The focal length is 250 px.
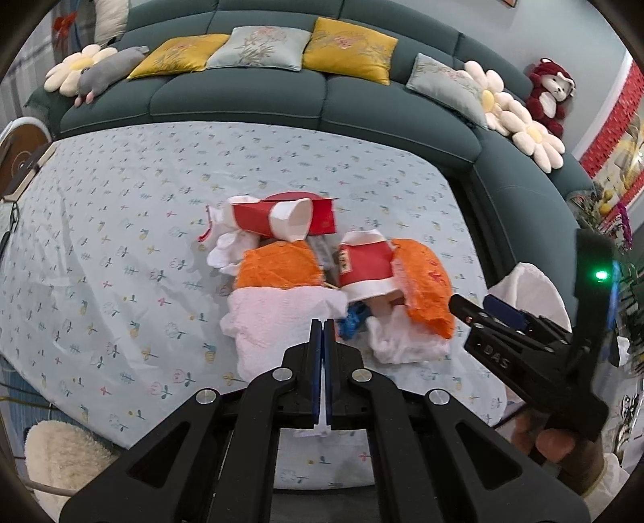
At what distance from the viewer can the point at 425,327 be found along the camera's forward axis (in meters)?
0.247

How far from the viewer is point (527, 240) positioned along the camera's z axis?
588mm

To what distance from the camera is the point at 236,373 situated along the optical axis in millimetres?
218

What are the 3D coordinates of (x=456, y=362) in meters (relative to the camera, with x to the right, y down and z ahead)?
(0.170, 0.129, 0.264)

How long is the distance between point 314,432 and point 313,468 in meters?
0.042

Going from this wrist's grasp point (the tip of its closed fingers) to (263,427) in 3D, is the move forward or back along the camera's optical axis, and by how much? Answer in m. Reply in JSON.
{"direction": "back", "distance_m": 0.076}

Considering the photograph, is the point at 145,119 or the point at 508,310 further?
the point at 145,119

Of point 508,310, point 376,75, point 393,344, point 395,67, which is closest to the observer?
point 508,310

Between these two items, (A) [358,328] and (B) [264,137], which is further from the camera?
(B) [264,137]

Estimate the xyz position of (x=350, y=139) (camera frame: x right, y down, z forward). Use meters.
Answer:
(0.059, -0.262, 0.484)

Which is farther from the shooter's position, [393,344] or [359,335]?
[359,335]

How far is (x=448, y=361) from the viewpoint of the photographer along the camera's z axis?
0.264 metres

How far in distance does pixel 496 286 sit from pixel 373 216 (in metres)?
0.272

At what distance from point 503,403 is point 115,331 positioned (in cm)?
51.0

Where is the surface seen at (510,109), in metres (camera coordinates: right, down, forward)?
(1.141, -0.928, 0.961)

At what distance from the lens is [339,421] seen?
2.60 inches

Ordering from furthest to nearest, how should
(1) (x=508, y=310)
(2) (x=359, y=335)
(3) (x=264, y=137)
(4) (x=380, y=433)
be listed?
1. (3) (x=264, y=137)
2. (2) (x=359, y=335)
3. (1) (x=508, y=310)
4. (4) (x=380, y=433)

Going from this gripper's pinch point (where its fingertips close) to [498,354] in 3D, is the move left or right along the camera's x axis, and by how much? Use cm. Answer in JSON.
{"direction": "right", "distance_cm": 10.5}

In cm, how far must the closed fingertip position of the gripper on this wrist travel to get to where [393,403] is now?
7.0

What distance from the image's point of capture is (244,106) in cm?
72.5

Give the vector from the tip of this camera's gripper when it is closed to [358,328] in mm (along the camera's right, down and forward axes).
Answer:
(38, 38, 131)

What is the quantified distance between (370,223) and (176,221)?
0.917 feet

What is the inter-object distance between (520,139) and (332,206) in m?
1.381

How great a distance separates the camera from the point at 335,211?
0.357 m

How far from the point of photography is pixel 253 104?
2.377 feet

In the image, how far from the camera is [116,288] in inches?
8.94

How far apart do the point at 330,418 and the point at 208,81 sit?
1.062 m
